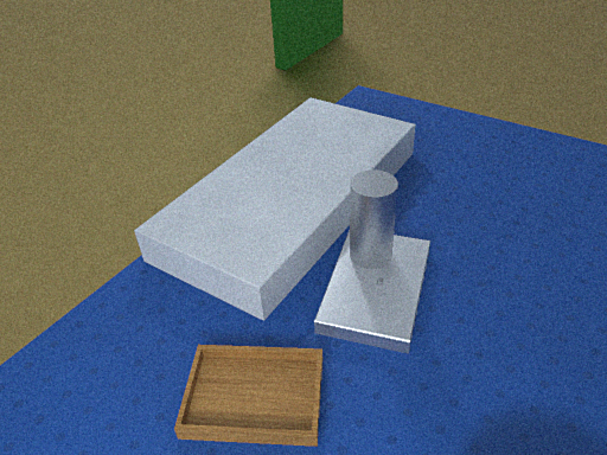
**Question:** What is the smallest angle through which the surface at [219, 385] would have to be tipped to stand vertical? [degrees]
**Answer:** 90 degrees

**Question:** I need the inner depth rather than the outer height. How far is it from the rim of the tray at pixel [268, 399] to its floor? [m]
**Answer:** 0.008 metres

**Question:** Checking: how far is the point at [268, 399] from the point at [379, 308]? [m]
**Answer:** 0.094 metres

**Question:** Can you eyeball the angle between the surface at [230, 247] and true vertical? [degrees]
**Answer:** 90 degrees

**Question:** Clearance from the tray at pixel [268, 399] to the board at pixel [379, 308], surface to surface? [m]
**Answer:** 0.019 metres

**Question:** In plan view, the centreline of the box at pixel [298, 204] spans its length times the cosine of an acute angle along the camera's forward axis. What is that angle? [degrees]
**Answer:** 35 degrees

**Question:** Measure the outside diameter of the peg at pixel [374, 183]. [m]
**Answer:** 0.031 metres

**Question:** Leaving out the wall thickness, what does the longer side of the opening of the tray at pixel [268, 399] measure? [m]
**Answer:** 0.074 metres

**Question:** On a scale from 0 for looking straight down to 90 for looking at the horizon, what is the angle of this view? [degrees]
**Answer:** 50 degrees

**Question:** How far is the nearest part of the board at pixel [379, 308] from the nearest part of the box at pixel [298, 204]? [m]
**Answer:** 0.009 metres

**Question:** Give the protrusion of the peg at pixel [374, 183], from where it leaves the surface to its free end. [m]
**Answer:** 0.064 metres

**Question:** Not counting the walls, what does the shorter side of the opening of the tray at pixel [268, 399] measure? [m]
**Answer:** 0.052 metres

